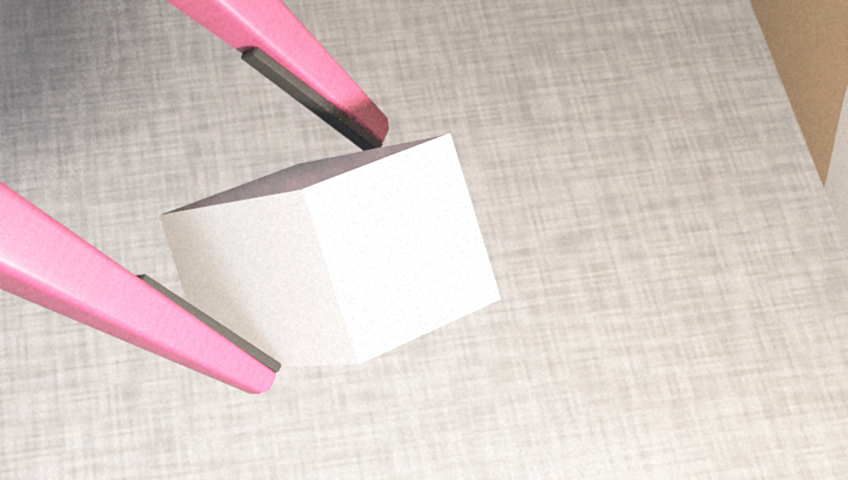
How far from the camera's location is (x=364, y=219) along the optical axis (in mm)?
384

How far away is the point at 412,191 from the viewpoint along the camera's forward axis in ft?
1.29

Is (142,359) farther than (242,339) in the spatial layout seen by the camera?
Yes

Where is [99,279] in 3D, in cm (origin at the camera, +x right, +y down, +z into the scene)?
(-6.3, 0.8, 37.1)

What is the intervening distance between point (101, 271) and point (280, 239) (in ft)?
0.12

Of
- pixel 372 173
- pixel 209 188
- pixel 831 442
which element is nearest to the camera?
pixel 372 173

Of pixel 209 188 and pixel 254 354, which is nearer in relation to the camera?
pixel 254 354

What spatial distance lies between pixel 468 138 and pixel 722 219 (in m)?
0.10

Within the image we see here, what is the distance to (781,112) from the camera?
0.74 m

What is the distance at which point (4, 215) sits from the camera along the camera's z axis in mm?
358

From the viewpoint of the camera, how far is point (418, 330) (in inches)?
15.37

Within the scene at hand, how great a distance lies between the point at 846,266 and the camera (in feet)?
2.28

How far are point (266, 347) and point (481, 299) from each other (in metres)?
0.05

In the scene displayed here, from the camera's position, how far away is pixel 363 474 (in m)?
0.64

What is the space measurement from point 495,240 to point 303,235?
323 millimetres

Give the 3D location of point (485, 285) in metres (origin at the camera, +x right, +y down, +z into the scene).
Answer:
(0.013, 0.010, 0.402)

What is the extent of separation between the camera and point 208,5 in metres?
0.40
